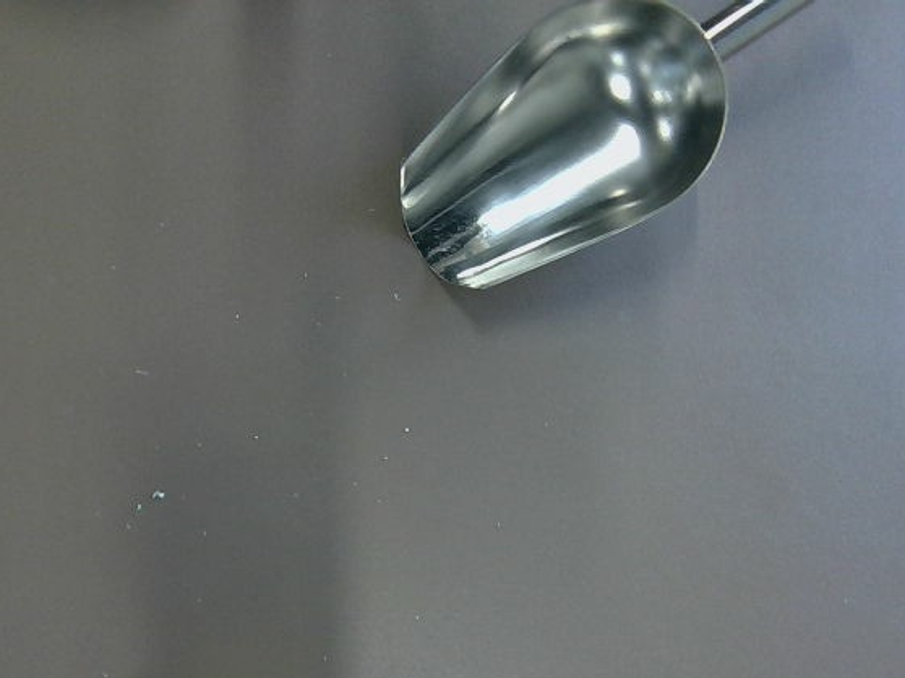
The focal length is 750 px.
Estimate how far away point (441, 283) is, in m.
0.355
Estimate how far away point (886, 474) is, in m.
0.351
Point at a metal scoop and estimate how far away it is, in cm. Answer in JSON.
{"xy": [570, 146], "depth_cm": 33.0}
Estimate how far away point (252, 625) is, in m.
0.348
